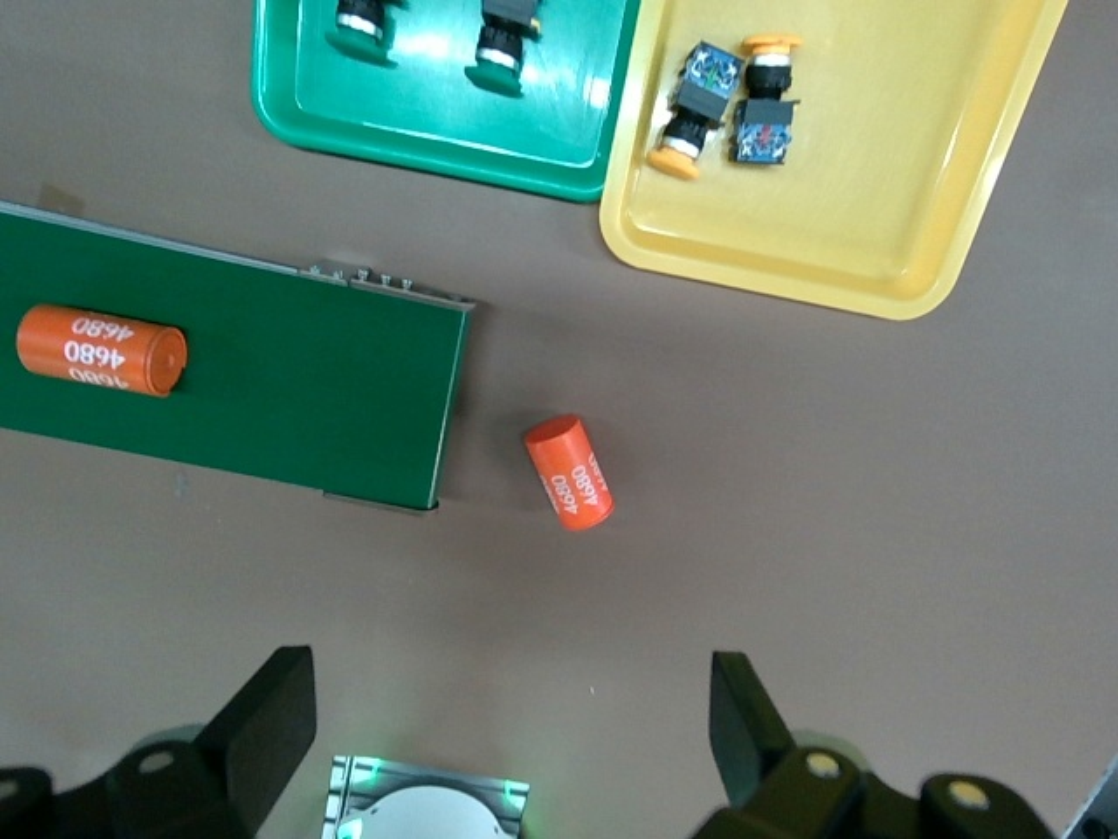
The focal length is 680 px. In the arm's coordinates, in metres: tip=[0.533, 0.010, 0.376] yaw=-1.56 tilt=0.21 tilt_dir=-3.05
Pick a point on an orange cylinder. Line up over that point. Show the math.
Orange cylinder: pixel (107, 350)
Spot straight below the gripper: (535, 344)
Gap right in the picture ≈ -0.266 m
Gap up in the picture ≈ 0.022 m
Picture right, in the arm's axes = (cos(yaw), sin(yaw)) = (cos(-1.56), sin(-1.56)) = (0.011, -1.000)
Picture up, in the arm's axes = (-sin(yaw), cos(yaw)) = (1.000, 0.011)
Move = gap right × picture right + gap up × picture up = -0.266 × (0.011, -1.000) + 0.022 × (1.000, 0.011) = (0.019, 0.266) m
Goal = tip + move = (0.533, 0.010) + (0.019, 0.266) = (0.552, 0.276) m
Distance to move = √(0.019² + 0.266²) = 0.267 m
Lined up to begin with (within 0.02 m)? 0.267 ≥ 0.02, so no
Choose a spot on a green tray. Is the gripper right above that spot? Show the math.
Green tray: pixel (413, 114)
Spot straight below the gripper: (535, 344)
Gap right in the picture ≈ -0.081 m
Gap up in the picture ≈ 0.165 m
Picture right, in the arm's axes = (cos(yaw), sin(yaw)) = (cos(-1.56), sin(-1.56)) = (0.011, -1.000)
Picture up, in the arm's axes = (-sin(yaw), cos(yaw)) = (1.000, 0.011)
Move = gap right × picture right + gap up × picture up = -0.081 × (0.011, -1.000) + 0.165 × (1.000, 0.011) = (0.164, 0.083) m
Goal = tip + move = (0.533, 0.010) + (0.164, 0.083) = (0.697, 0.093) m
Distance to move = √(0.164² + 0.083²) = 0.184 m
Lined up (within 0.02 m)? 0.184 ≥ 0.02, so no
